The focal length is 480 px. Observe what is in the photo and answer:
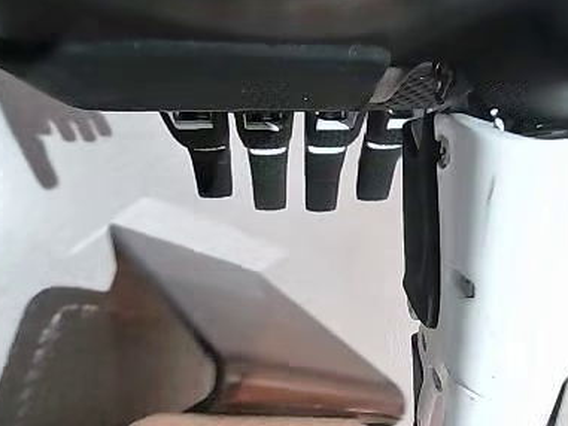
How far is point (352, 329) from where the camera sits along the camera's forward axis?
0.975m

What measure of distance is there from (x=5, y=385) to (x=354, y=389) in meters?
0.459

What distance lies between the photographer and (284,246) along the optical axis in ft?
2.786

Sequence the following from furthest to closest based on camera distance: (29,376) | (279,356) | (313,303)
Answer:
(313,303), (29,376), (279,356)

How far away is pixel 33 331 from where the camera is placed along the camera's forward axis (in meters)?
0.636

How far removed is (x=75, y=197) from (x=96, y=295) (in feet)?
0.458

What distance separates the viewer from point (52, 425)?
0.666 m

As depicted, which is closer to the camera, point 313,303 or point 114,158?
point 114,158

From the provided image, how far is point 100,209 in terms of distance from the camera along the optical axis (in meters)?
0.661

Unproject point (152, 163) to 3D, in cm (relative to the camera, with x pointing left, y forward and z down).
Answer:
(18.5, 69.4, -6.9)

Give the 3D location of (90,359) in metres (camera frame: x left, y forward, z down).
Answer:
(0.273, 0.681, 0.208)

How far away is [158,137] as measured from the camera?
693 mm

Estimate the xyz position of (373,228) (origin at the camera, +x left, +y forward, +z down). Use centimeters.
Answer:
(-18.1, 96.9, 3.3)

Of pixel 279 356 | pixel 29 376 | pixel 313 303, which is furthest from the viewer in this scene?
pixel 313 303

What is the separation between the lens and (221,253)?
2.561ft

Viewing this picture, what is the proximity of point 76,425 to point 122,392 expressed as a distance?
0.238ft

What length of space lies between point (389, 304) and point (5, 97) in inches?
31.10

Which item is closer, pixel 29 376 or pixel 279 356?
pixel 279 356

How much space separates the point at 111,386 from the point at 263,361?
0.386 meters

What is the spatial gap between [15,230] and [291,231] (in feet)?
1.392

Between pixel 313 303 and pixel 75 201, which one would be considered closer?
pixel 75 201

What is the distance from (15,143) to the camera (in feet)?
1.947

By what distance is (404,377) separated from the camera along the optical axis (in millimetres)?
1101
